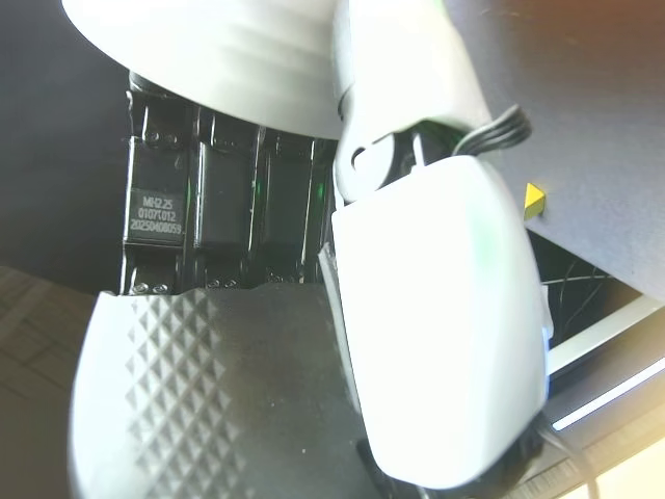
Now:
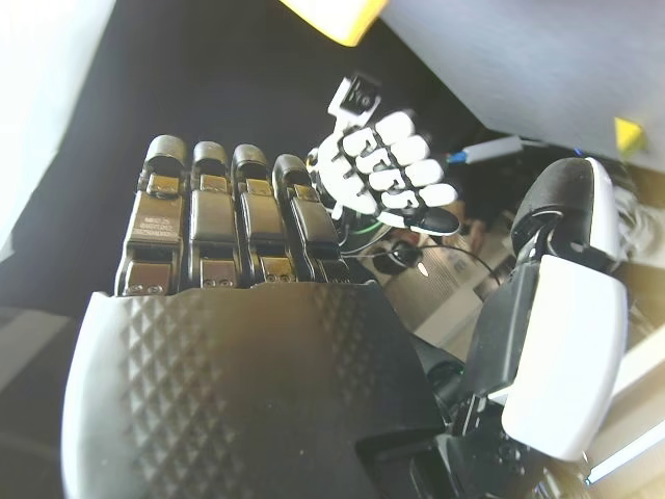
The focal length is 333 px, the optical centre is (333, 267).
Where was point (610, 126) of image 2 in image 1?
[521, 189]
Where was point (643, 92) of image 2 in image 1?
[560, 165]
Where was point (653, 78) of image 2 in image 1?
[572, 155]
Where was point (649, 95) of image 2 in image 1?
[564, 169]
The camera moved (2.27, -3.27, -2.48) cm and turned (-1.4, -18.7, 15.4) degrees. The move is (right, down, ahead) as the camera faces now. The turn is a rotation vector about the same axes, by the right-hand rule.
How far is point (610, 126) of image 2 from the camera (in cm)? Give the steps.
Match in image 1: (521, 189)
Lens distortion: too large to triangulate
Depth ~ 35.6 cm
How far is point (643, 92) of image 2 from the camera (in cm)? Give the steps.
Match in image 1: (560, 165)
Lens distortion: too large to triangulate
Depth ~ 26.8 cm
